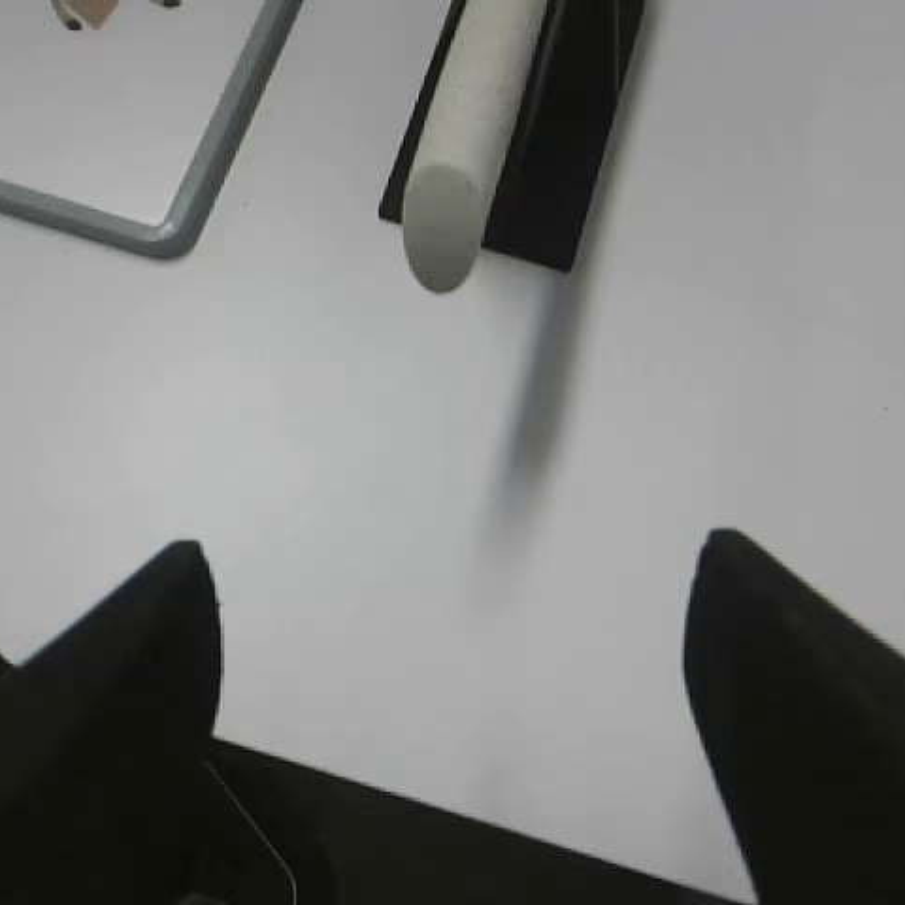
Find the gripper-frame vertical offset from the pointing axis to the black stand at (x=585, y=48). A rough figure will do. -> Up by 0.06 metres.
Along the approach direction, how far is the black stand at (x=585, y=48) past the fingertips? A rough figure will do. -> 0.27 metres.
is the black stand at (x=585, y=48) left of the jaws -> No.
